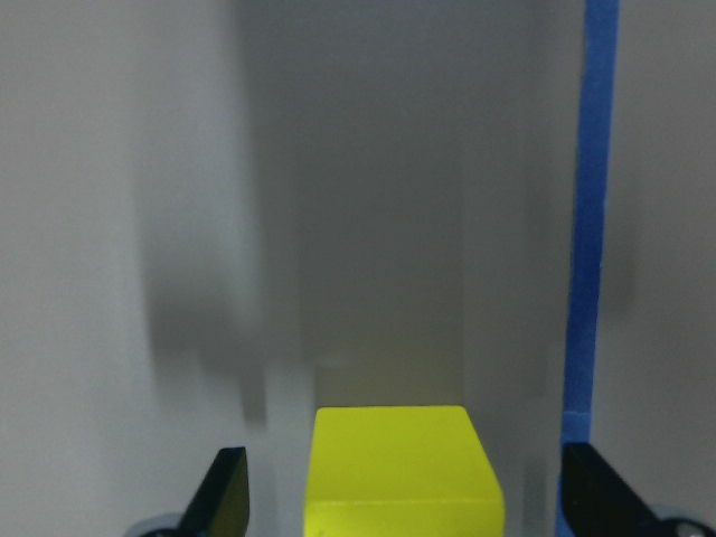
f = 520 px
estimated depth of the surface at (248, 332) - 7 inches
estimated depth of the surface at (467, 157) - 6 inches
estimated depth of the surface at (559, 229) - 6 inches
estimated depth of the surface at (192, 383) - 7 inches
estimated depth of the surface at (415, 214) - 6 inches
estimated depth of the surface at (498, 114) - 6 inches
